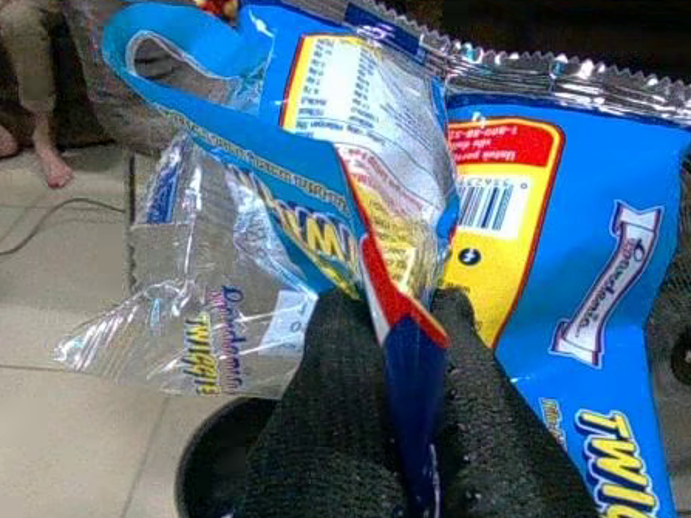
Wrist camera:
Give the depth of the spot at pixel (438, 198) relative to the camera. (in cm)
11.0
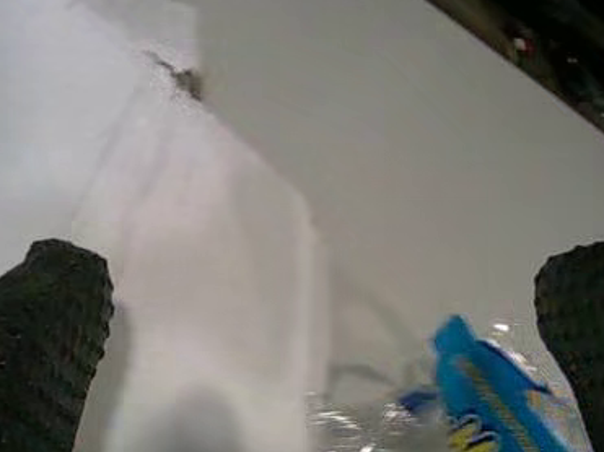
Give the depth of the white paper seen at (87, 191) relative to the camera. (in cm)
14.5
